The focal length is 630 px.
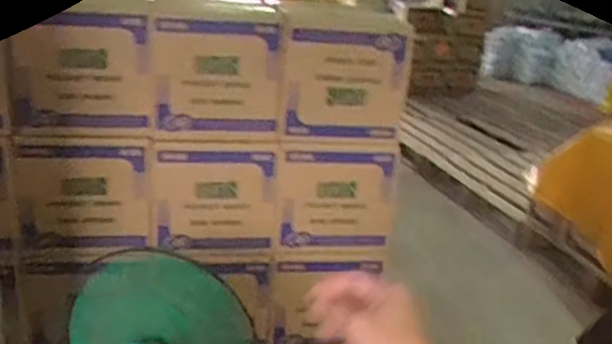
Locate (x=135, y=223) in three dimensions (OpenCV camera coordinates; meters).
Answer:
(-0.398, 0.120, 1.472)

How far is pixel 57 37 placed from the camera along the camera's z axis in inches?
51.10

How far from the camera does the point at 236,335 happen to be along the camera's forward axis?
118.8cm

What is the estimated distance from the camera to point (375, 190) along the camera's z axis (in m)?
1.520

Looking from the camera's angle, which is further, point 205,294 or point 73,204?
point 73,204

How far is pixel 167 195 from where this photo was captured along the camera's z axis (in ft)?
4.838

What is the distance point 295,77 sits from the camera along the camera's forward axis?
1417mm

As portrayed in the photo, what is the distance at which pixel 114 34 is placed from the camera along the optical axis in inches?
52.65

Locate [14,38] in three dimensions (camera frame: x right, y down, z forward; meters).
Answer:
(-0.592, -0.271, 1.280)

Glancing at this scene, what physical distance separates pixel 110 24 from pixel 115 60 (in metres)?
0.075

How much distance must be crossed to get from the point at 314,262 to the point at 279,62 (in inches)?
19.77

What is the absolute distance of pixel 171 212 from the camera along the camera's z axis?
1.490m

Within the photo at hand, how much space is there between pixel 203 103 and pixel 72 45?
0.977 feet

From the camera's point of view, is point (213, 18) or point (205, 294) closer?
point (205, 294)

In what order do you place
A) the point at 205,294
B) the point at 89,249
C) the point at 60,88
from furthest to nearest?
the point at 89,249 → the point at 60,88 → the point at 205,294

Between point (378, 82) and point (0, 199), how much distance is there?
882 mm

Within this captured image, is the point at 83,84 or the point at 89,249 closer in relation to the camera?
the point at 83,84

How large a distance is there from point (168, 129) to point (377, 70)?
0.488m

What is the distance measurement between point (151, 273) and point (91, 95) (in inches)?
16.44

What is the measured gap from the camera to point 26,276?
1.460 metres

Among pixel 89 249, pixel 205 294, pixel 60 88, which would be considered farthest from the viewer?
pixel 89 249

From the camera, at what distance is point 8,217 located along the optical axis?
141.5cm

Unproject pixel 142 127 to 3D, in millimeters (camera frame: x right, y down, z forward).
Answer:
(-365, -100, 1406)
